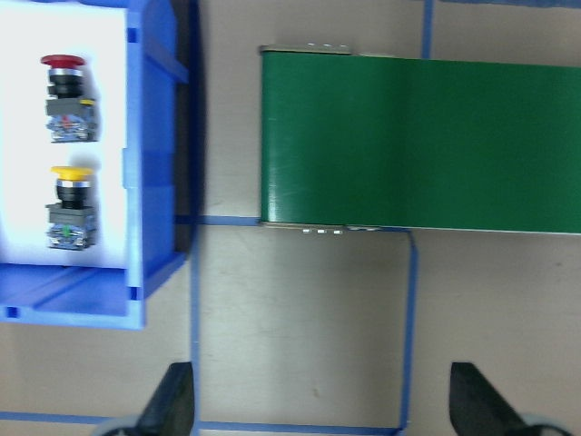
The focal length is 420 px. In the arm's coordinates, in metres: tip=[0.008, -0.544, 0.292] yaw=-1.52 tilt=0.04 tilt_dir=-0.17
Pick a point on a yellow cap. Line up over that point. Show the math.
Yellow cap: pixel (67, 173)
Where the gripper would land: (304, 250)
Offset right in the image ~ -0.221 m
Offset up in the image ~ 0.087 m
Image right, in the arm's axes = (cos(yaw), sin(yaw)) = (cos(-1.52), sin(-1.52)) = (0.051, -0.999)
Image up, in the arm's axes = (-sin(yaw), cos(yaw)) = (0.999, 0.051)
Move = offset right * image right + offset up * image up = -0.221 * (0.051, -0.999) + 0.087 * (0.999, 0.051) = (0.076, 0.225) m
Goal = tip + move = (0.008, -0.544) + (0.076, 0.225) = (0.084, -0.319) m
Distance to move = sqrt(0.076**2 + 0.225**2) = 0.237 m
Already lined up (within 0.02 m)? 0.237 >= 0.02, so no
